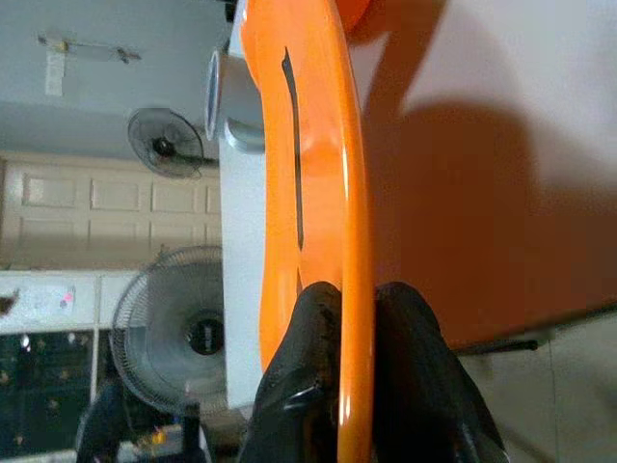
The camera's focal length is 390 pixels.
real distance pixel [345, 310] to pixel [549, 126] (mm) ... 112
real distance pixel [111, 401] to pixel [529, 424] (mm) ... 906
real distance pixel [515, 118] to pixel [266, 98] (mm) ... 125
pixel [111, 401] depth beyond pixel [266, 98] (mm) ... 72
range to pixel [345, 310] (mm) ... 64
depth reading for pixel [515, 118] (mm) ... 144
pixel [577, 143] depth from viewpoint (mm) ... 122
